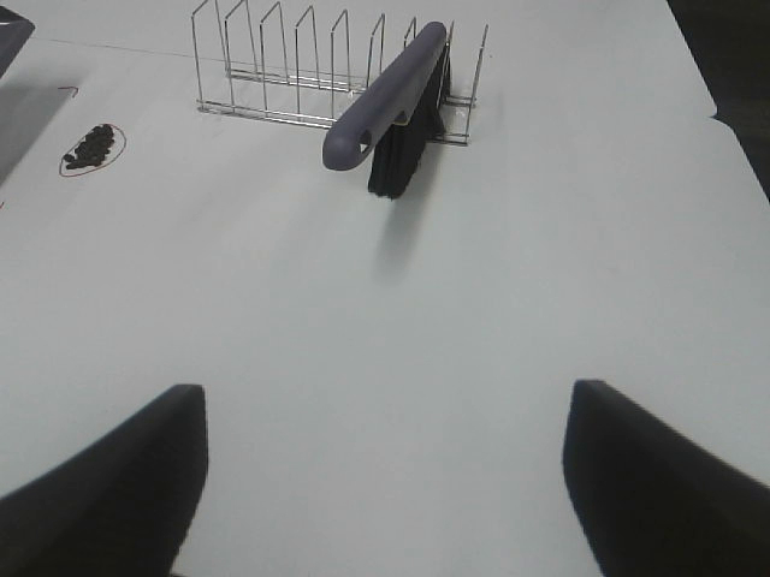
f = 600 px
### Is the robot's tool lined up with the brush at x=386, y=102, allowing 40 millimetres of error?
yes

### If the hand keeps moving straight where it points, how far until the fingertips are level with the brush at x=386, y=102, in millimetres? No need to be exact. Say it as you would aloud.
three hundred sixty-four millimetres

